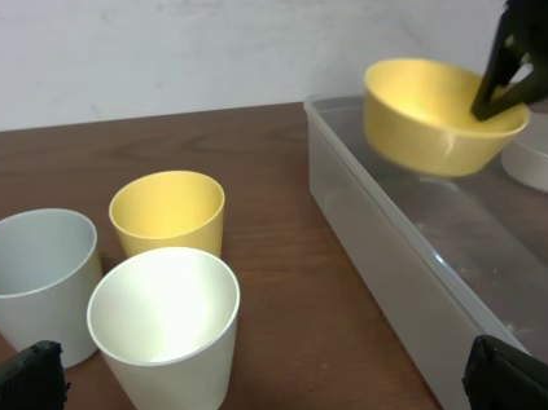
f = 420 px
Prompt: If you stretched a string from the surface at x=4, y=210 straight to the surface at x=58, y=401, how long would it be, in centimetres? Roughly is fine.
Response: It's about 38cm.

Prompt: Check whether the surface at x=139, y=79 lies at a greater depth than the surface at x=232, y=223.
Response: yes

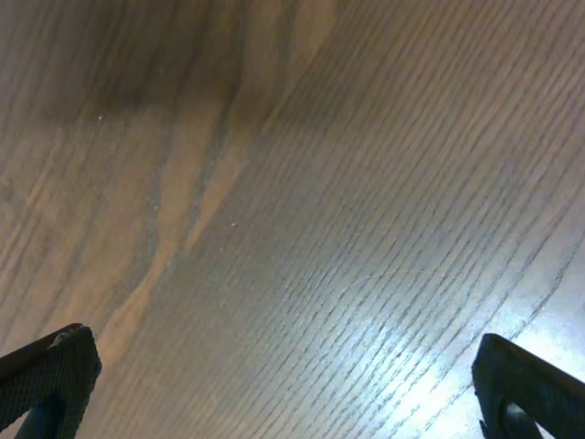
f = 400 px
Prompt: If you stretched a string from the surface at x=188, y=406 straight to the surface at x=396, y=103, how long would it be, in centimetres? Roughly is fine.
Response: It's about 20cm.

Prompt: Check whether the surface at x=258, y=412 lies at a greater depth than the surface at x=467, y=144.
Response: yes

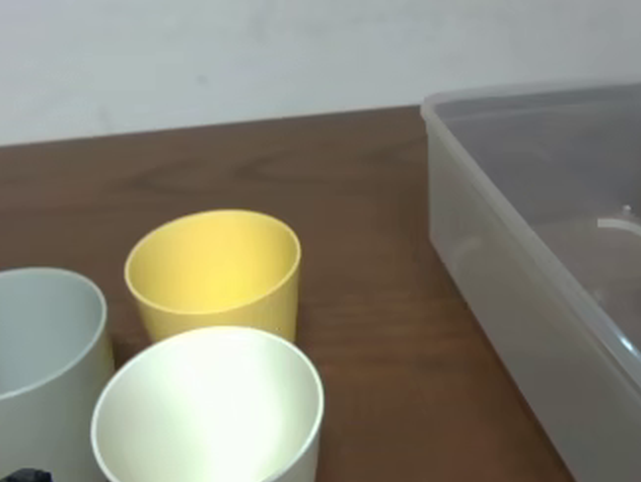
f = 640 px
Prompt: If you stretched a string from the surface at x=399, y=421 straight to the surface at x=312, y=210, how long would it be, in centimetres? Roughly is fine.
Response: It's about 20cm.

Prompt: Check whether the surface at x=592, y=159 lies at a greater depth than the surface at x=247, y=279.
Response: yes

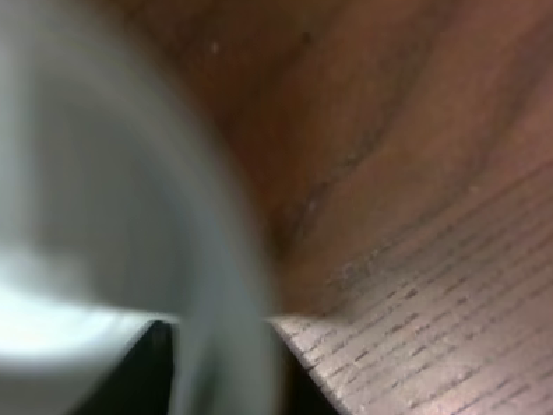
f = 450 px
Prompt: If you stretched a string from the surface at x=517, y=273 straight to the surface at x=407, y=42, how long would it be, in centimetres? Roughly is fine.
Response: It's about 6cm.

Prompt: Check whether the surface at x=407, y=42 lies at a greater depth than the surface at x=369, y=404.
Response: no

